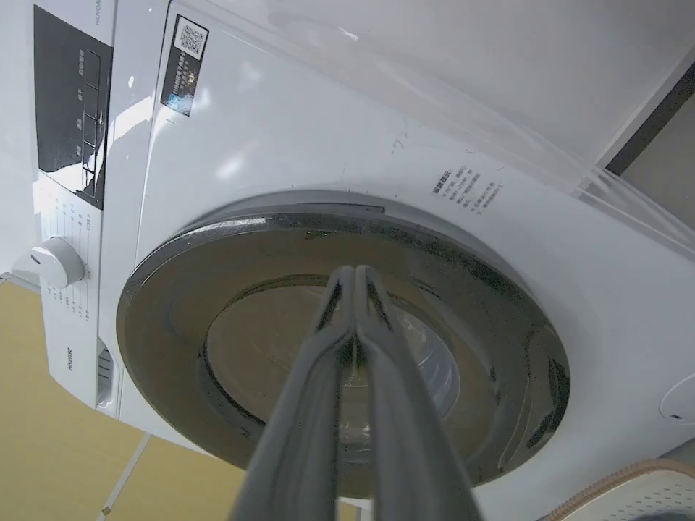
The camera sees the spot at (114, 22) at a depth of 9.8 inches.
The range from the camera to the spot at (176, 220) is 13.2 inches.
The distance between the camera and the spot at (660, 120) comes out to 26.7 inches.
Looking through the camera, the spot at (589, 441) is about 17.6 inches away.
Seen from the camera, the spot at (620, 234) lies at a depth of 11.3 inches.
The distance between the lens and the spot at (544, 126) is 28.2 inches.
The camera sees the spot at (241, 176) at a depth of 11.7 inches.
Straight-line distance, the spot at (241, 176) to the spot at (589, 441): 20.6 inches.
